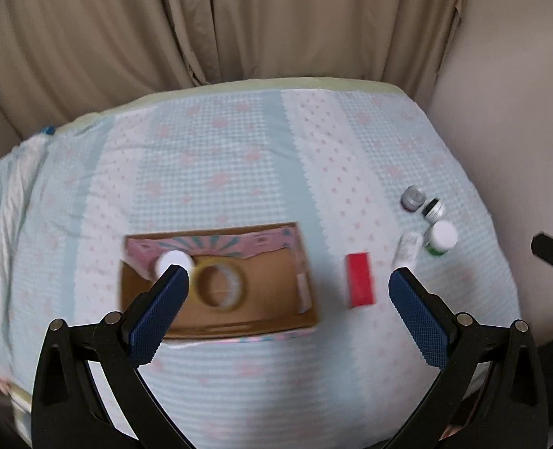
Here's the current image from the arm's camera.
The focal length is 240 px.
Check whether the spot at pixel (x=366, y=12) lies at a greater depth than the spot at pixel (x=322, y=308). Return JSON.
Answer:
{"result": true}
Check whether the spot at pixel (x=262, y=337) lies at a greater depth than the bed at pixel (x=251, y=165). Return JSON.
Answer:
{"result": false}
Check whether the spot at pixel (x=315, y=193) lies at a greater depth than the spot at pixel (x=348, y=114). Return JSON.
Answer:
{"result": false}
